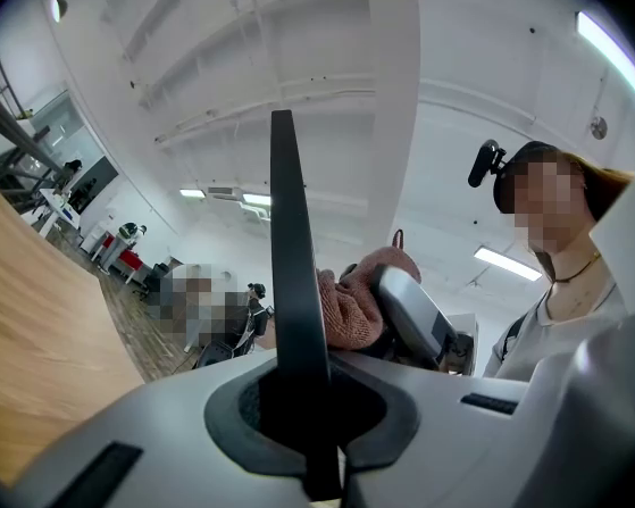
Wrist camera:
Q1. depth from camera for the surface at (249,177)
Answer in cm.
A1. 343.0 centimeters, roughly.

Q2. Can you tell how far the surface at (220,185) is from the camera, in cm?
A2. That's 399.9 centimeters.

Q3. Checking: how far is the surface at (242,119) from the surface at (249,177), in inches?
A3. My estimate is 49.3 inches.

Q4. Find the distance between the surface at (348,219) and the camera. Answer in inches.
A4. The depth is 131.5 inches.

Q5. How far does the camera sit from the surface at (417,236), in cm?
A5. Roughly 291.4 centimeters.

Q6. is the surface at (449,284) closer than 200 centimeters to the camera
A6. nope

